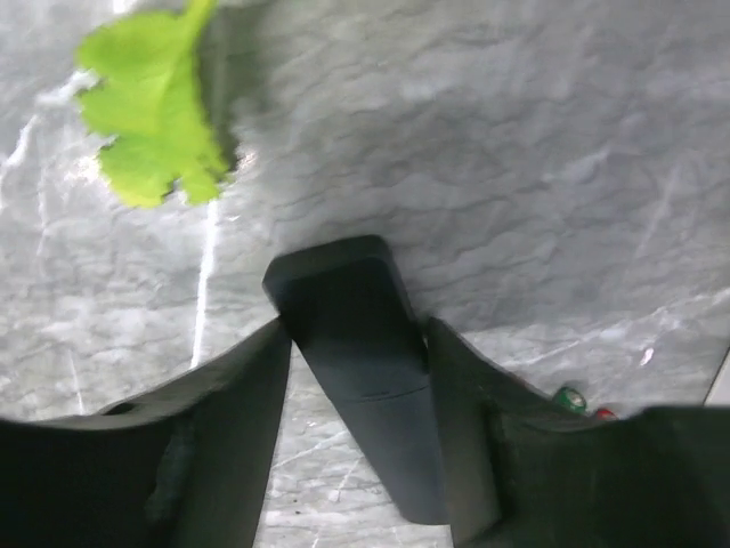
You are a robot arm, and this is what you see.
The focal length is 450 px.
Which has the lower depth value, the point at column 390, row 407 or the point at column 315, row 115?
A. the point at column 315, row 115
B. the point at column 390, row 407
A.
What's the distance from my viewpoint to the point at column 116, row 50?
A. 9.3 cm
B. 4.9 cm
A.
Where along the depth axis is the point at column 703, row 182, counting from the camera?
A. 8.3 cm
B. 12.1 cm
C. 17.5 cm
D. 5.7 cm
B.
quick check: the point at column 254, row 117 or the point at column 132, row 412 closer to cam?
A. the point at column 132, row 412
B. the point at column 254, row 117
A.
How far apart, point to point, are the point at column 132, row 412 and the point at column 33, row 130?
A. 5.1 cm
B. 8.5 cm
B.
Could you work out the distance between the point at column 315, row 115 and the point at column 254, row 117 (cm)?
1.5 cm
